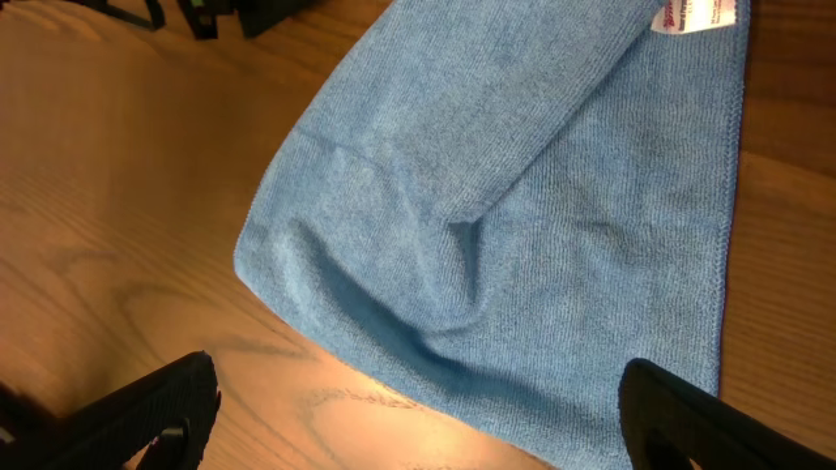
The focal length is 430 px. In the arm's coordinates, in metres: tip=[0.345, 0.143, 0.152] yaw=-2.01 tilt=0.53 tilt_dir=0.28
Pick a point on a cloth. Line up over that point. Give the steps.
Cloth: pixel (483, 242)
Where the gripper would land: (515, 284)
Gap right in the picture ≈ -0.018 m
Gap up in the picture ≈ 0.025 m
Picture right, in the arm's axes = (cos(yaw), sin(yaw)) = (cos(-2.01), sin(-2.01)) = (-0.425, -0.905)
Picture up, in the arm's axes = (-sin(yaw), cos(yaw)) = (0.905, -0.425)
Move = gap right · picture right + gap up · picture up = -0.018 · (-0.425, -0.905) + 0.025 · (0.905, -0.425) = (0.030, 0.006) m
Goal = tip + move = (0.345, 0.143) + (0.030, 0.006) = (0.375, 0.149) m
Length of the move = √(0.030² + 0.006²) = 0.031 m
Lined up before moving (within 0.02 m)? 0.031 ≥ 0.02, so no
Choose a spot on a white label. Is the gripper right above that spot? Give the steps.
White label: pixel (703, 18)
Where the gripper would land: (515, 284)
Gap right in the picture ≈ 0.089 m
Gap up in the picture ≈ 0.136 m
Picture right, in the arm's axes = (cos(yaw), sin(yaw)) = (cos(-2.01), sin(-2.01)) = (-0.425, -0.905)
Picture up, in the arm's axes = (-sin(yaw), cos(yaw)) = (0.905, -0.425)
Move = gap right · picture right + gap up · picture up = 0.089 · (-0.425, -0.905) + 0.136 · (0.905, -0.425) = (0.085, -0.138) m
Goal = tip + move = (0.345, 0.143) + (0.085, -0.138) = (0.430, 0.005) m
Length of the move = √(0.085² + (-0.138)²) = 0.162 m
Lined up (within 0.02 m)? 0.162 ≥ 0.02, so no
